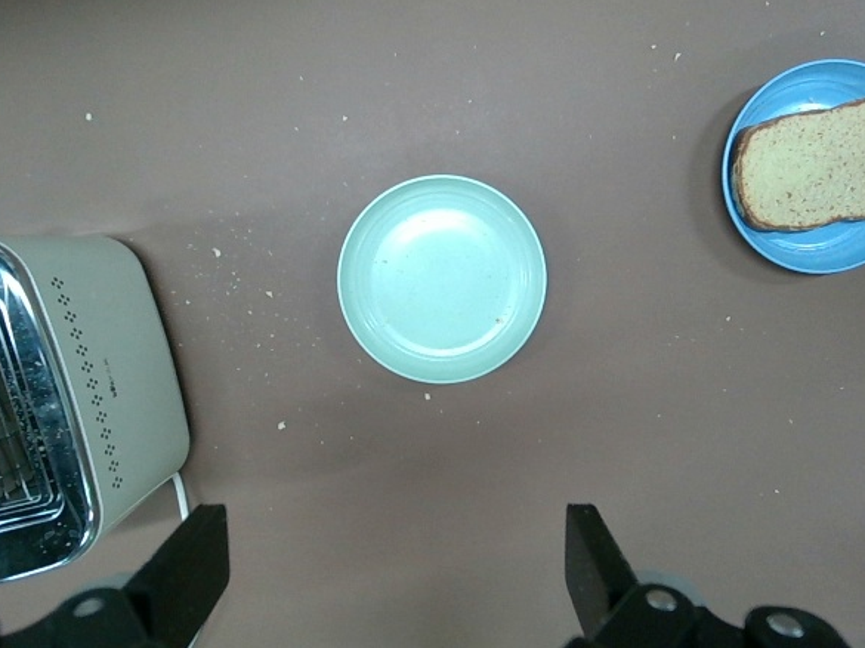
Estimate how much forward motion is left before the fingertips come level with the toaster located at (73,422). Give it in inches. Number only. 9.1
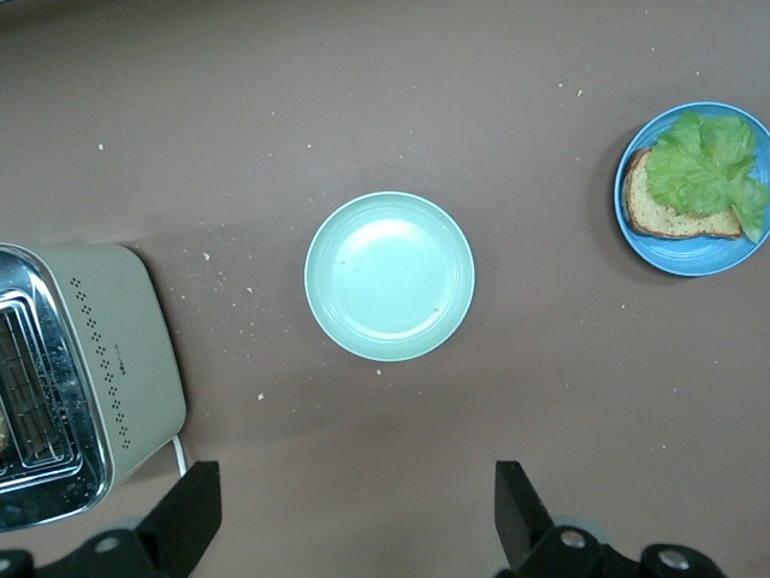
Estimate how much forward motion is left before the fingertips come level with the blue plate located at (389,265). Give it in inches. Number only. 15.7
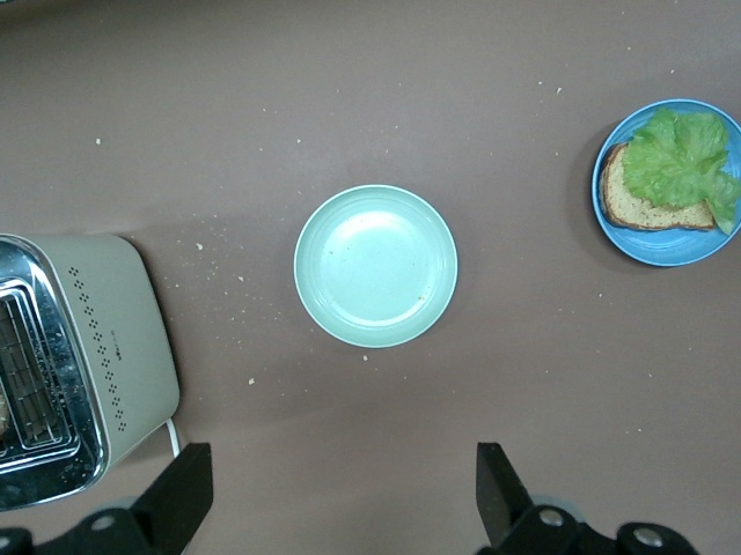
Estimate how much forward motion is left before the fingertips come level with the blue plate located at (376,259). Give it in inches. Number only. 15.7
